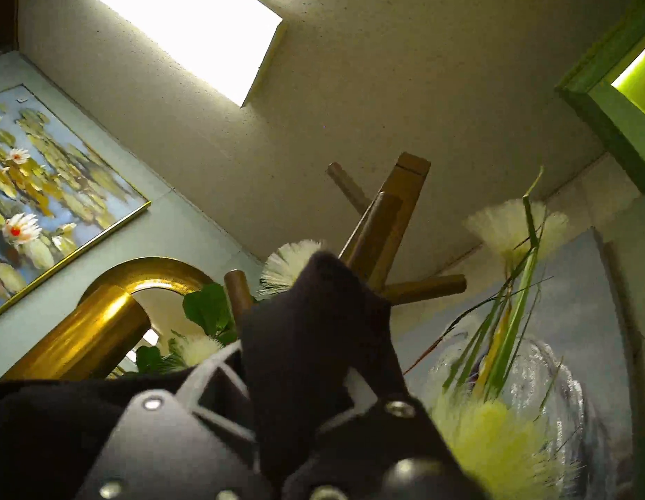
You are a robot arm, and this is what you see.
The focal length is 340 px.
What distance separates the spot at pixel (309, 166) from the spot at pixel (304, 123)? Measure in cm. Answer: 19 centimetres
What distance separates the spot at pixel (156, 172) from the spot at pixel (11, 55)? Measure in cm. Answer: 139 centimetres
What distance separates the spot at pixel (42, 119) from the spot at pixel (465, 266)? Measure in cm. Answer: 229 centimetres
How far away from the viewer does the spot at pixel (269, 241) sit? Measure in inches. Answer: 72 inches
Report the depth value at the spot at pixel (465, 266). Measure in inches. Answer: 52 inches
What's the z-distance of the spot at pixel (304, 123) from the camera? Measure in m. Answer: 1.36 metres
